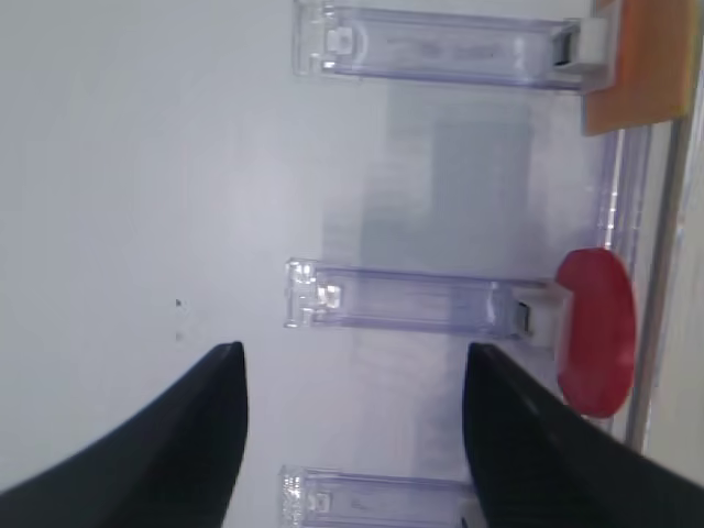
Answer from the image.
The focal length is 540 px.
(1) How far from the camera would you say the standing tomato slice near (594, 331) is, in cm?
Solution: The standing tomato slice near (594, 331) sits about 24.2 cm away.
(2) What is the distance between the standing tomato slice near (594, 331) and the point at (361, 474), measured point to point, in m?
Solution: Somewhere around 0.164 m.
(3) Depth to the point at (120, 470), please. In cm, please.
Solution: It's roughly 7.0 cm from the lens.
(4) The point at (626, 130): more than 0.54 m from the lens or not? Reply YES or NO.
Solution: NO
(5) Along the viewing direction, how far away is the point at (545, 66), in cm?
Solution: It's about 28.6 cm away.
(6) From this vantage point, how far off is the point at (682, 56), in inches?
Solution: I'd say 7.9 in.
